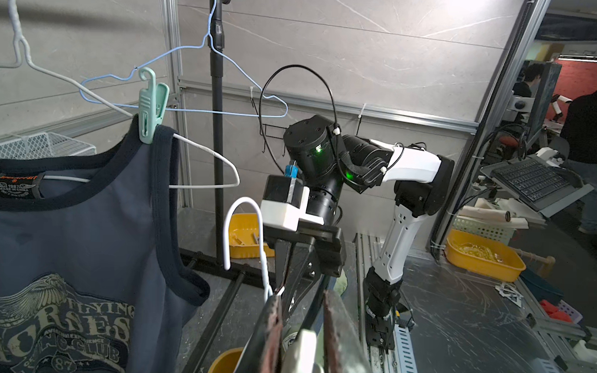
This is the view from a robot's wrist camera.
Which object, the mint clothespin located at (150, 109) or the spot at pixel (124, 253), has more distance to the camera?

the spot at pixel (124, 253)

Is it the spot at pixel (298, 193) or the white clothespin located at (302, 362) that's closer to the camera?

the white clothespin located at (302, 362)

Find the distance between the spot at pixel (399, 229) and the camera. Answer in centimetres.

57.7 centimeters

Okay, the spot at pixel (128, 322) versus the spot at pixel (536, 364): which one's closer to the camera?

the spot at pixel (128, 322)

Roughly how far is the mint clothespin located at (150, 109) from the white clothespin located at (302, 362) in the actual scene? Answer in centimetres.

24.9 centimeters

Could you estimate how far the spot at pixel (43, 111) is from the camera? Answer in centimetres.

51.2 centimeters

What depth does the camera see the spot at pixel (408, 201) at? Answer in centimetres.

54.3 centimeters

